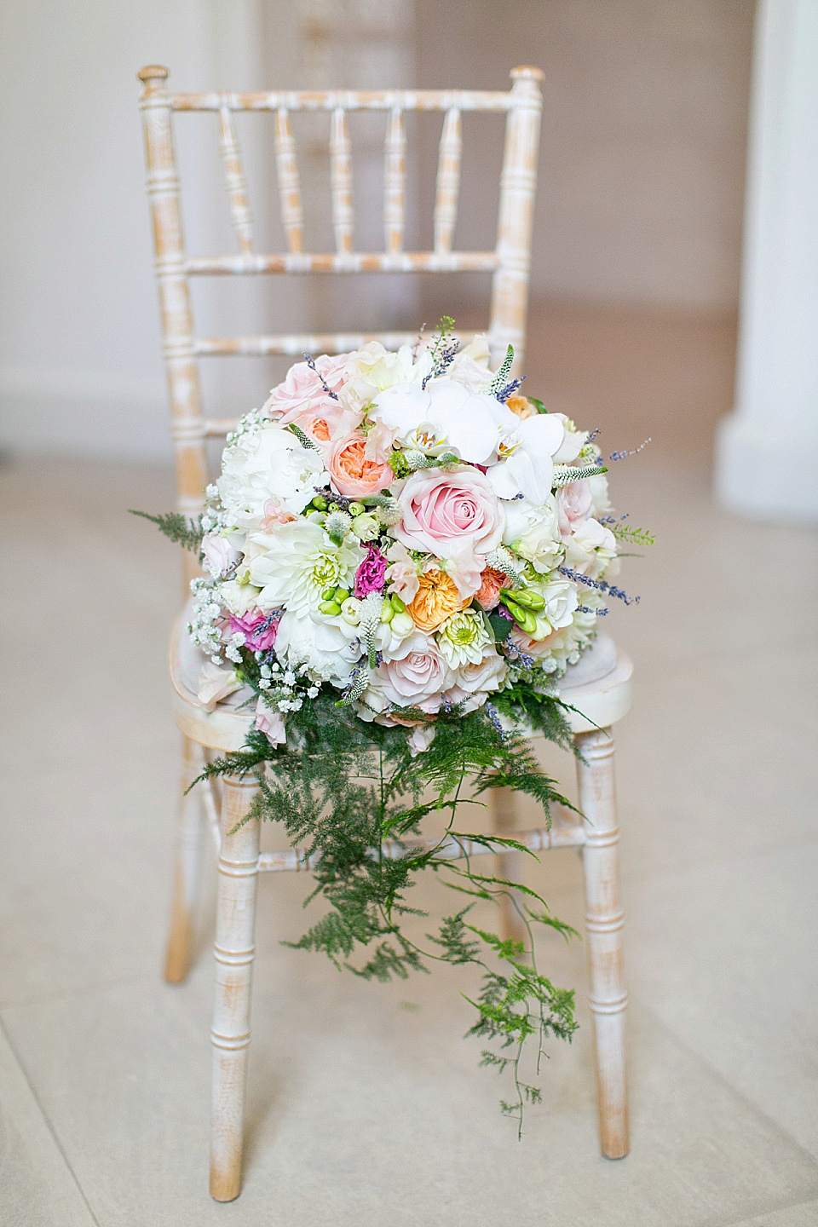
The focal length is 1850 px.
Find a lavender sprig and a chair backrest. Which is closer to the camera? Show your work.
Lavender sprig: pixel (599, 585), depth ≈ 157.2 cm
Chair backrest: pixel (341, 205), depth ≈ 190.1 cm
Depths: 157.2 < 190.1
Closer: lavender sprig
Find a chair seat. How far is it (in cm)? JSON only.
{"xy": [233, 717], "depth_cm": 154.8}
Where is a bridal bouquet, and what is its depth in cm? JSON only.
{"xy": [407, 644], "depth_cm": 148.3}
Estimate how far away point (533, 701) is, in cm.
155.7
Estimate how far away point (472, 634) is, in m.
1.48
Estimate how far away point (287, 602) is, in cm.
148.6
